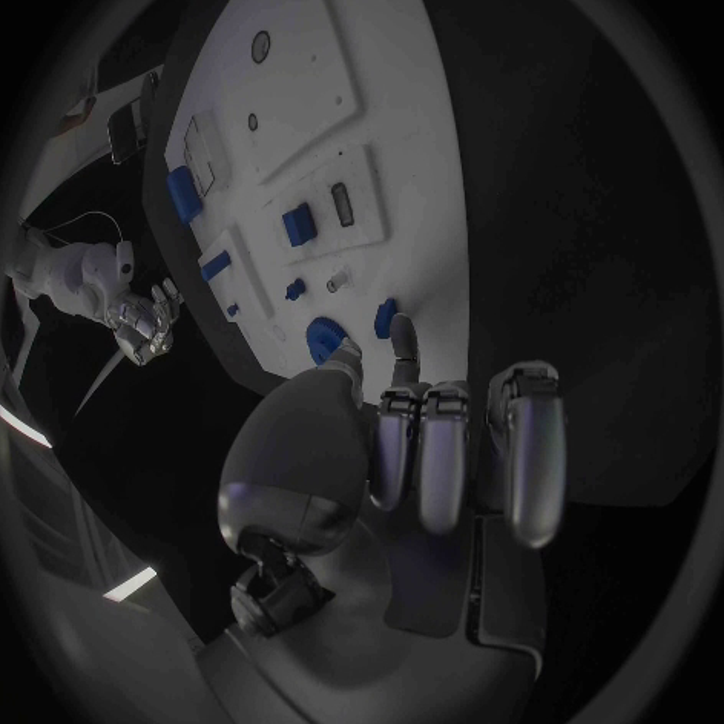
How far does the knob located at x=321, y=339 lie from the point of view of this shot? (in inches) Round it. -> 9 inches.
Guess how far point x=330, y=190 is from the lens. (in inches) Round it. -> 5 inches.
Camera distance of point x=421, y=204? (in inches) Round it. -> 4 inches.
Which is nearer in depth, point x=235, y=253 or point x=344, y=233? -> Point x=344, y=233.
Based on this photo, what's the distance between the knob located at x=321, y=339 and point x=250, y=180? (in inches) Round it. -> 6 inches.
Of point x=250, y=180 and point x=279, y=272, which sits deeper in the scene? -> Point x=279, y=272.
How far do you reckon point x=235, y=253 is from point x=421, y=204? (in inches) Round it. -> 9 inches.
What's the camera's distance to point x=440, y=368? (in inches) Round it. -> 7 inches.
